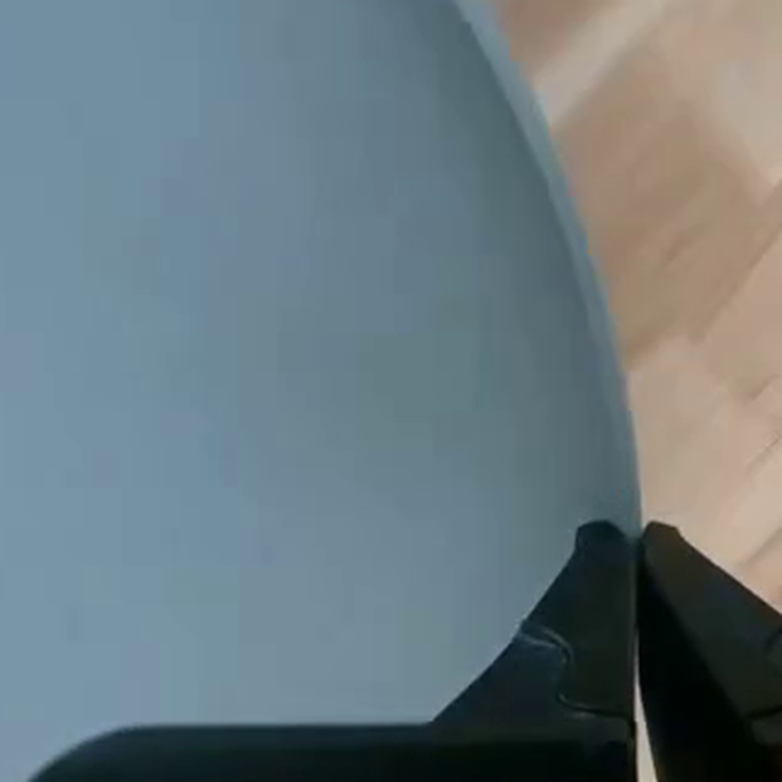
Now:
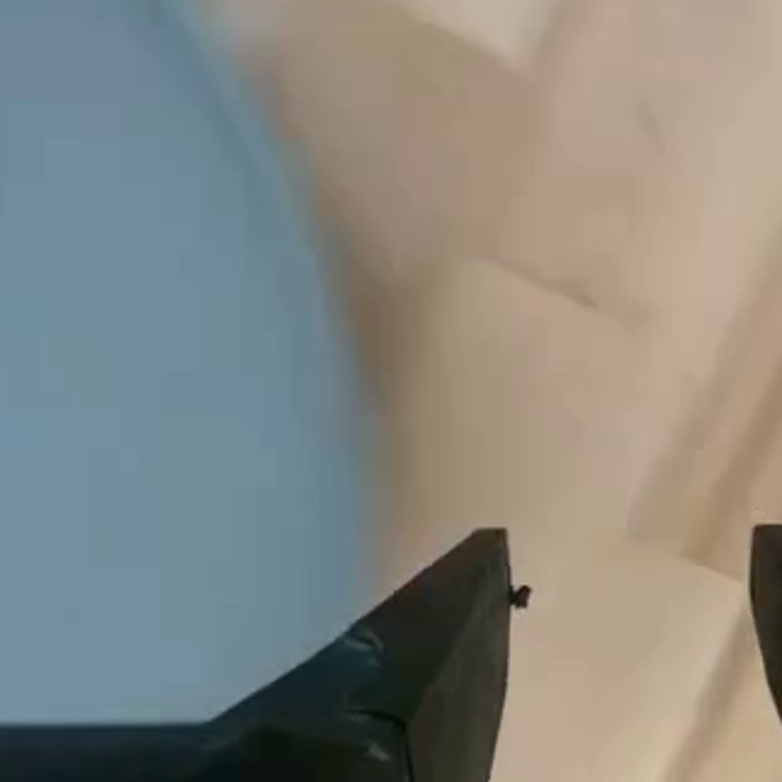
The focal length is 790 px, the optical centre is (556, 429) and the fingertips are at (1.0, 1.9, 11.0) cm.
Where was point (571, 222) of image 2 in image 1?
[758, 333]
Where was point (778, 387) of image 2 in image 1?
out of view
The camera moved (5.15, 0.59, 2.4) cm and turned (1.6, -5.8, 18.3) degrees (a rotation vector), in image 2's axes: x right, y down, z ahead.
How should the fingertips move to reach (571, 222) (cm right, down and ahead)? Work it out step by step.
Match in image 1: (758, 333)
Lens distortion: small
With the camera's turn undone = (758, 333) rotated by (-1.6, 5.8, -18.3) degrees = (805, 280)
Shift in x = 805 − 571 = 234 px
Pixels from centre = 805 − 556 = 249 px
Depth = (focal length × move right − pixels from centre × move ahead) ÷ shift = (790 × 5.15 − 249 × 2.4) ÷ 234 = (4068.5 − 597.6) ÷ 234 = 3470.9 ÷ 234 = 14.8 cm
Right of the camera = (x − centre x) × depth ÷ focal length = (571 − 556) × 14.8 ÷ 790 = 0.3 cm
Down from the camera = (y − centre y) × depth ÷ focal length = (222 − 429) × 14.8 ÷ 790 = -3.9 cm
From the fingertips = (right, down, depth) − fingertips = (0.3, -3.9, 14.8) − (1.0, 1.9, 11.0) = (-0.7, -5.8, 3.8) cm
Is that point where the fingertips would close? no
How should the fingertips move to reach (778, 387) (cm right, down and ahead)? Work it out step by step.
Match in image 1: out of view, so can't triangulate
Depth by eye ≈ 15.8 cm
Right of the camera = (x − centre x) × depth ÷ focal length = (778 − 556) × 15.8 ÷ 790 = 4.4 cm
Down from the camera = (y − centre y) × depth ÷ focal length = (387 − 429) × 15.8 ÷ 790 = -0.8 cm
From the fingertips = (right, down, depth) − fingertips = (4.4, -0.8, 15.8) − (1.0, 1.9, 11.0) = (3.4, -2.7, 4.8) cm
Is that point where the fingertips would close? no
